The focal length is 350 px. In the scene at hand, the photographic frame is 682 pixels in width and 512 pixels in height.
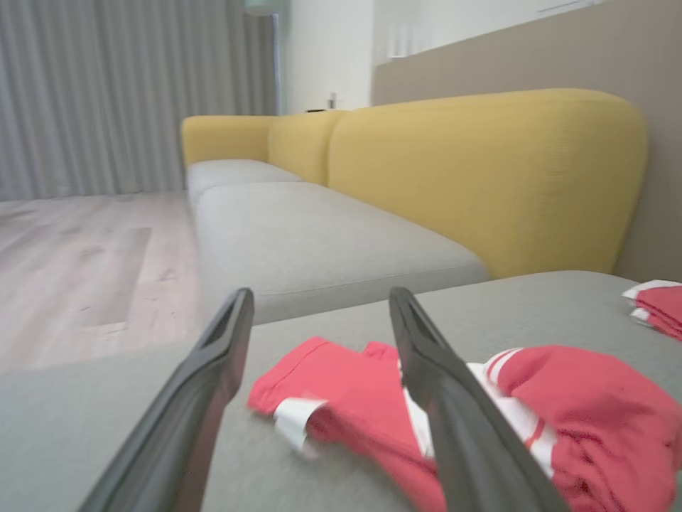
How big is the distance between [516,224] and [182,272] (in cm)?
125.8

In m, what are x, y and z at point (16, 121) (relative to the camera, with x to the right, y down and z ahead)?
(-2.599, -1.085, 2.577)

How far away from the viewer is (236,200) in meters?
1.129

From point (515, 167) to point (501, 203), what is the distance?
0.077m

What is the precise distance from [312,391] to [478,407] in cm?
19.3

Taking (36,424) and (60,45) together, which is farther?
(60,45)

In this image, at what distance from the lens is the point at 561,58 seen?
3.053ft

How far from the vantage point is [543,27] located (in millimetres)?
965

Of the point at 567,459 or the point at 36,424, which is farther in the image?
the point at 36,424

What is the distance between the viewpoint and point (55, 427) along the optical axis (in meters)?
0.238

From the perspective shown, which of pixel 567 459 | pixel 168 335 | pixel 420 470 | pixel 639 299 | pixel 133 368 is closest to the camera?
pixel 567 459

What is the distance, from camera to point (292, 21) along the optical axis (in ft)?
9.159

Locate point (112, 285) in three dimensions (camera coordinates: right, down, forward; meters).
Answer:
(-0.897, 0.115, 1.297)

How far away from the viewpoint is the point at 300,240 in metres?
0.728

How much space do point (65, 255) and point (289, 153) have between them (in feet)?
4.256

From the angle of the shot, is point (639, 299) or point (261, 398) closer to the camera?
point (261, 398)

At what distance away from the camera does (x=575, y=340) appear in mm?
374

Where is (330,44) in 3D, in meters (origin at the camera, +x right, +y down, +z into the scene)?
(-0.065, -1.299, 2.171)

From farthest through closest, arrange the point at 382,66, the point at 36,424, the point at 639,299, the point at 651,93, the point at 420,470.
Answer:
the point at 382,66 > the point at 651,93 > the point at 639,299 > the point at 36,424 > the point at 420,470

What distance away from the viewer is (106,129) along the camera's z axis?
2.862 m

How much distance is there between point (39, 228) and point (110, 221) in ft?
1.282

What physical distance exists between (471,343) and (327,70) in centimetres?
229.4

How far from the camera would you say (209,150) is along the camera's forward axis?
253.9 cm
